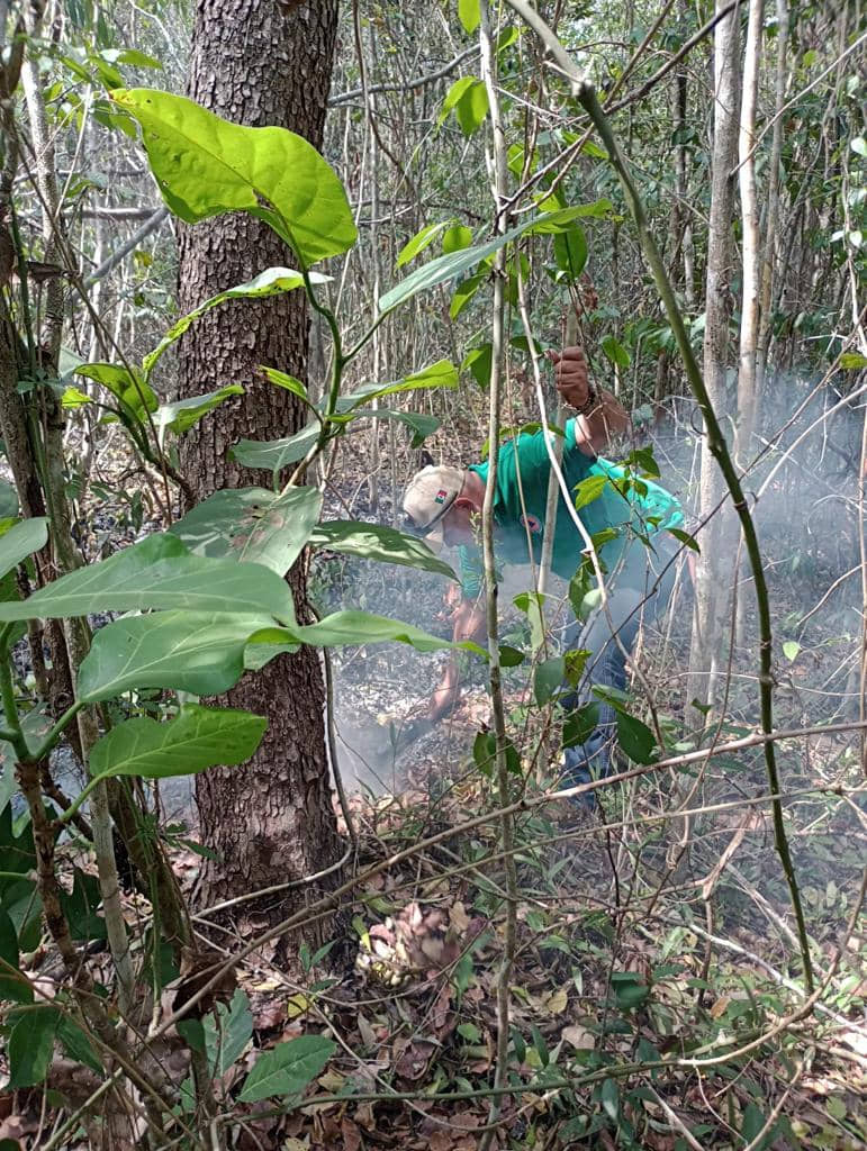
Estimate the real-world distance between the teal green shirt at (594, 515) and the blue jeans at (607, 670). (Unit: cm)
53.1 cm
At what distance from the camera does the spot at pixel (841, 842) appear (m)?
2.752 m
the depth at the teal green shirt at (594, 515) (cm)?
305.9 cm
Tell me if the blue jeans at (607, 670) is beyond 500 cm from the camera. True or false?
false
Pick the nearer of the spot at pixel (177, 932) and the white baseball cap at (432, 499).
the spot at pixel (177, 932)
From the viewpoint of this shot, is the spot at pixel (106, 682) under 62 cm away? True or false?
false
